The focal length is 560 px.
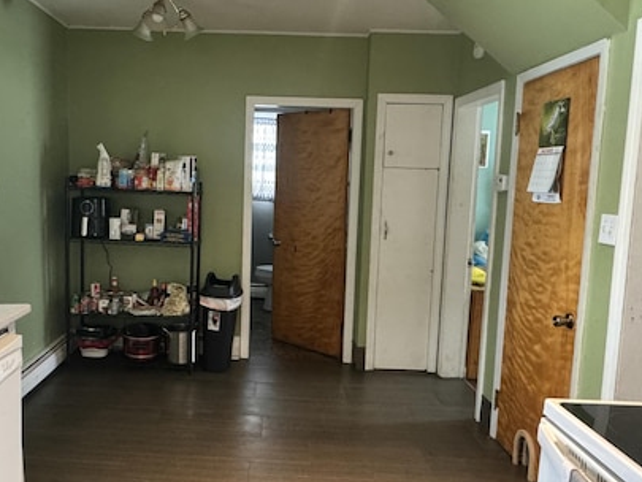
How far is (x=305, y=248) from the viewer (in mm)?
4733

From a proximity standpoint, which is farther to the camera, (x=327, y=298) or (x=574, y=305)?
(x=327, y=298)

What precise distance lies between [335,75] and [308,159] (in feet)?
2.29

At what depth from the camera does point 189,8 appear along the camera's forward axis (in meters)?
3.62

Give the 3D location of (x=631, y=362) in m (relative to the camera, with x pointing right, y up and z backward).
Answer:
(1.16, -0.46, -2.31)

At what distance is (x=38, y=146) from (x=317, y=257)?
228 centimetres

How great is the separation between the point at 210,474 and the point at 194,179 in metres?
2.07

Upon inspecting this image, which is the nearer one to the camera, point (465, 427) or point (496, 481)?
point (496, 481)

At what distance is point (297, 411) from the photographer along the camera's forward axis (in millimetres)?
3501

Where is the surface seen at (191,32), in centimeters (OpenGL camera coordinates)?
(-80, 128, -341)

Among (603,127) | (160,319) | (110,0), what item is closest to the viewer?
(603,127)

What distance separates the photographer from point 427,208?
14.1ft

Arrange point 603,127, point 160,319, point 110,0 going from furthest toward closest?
point 160,319, point 110,0, point 603,127

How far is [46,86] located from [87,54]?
0.53 m

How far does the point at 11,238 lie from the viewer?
3213 millimetres

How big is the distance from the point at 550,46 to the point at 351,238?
6.62 ft

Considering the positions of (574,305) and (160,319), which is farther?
(160,319)

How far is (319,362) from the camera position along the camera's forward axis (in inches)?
178

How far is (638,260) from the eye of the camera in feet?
7.44

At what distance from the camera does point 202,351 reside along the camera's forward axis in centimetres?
420

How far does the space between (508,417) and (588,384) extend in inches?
31.6

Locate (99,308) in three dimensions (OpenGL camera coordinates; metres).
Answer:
(-1.63, -0.49, -3.96)

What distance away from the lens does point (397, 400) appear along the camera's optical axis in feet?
12.5
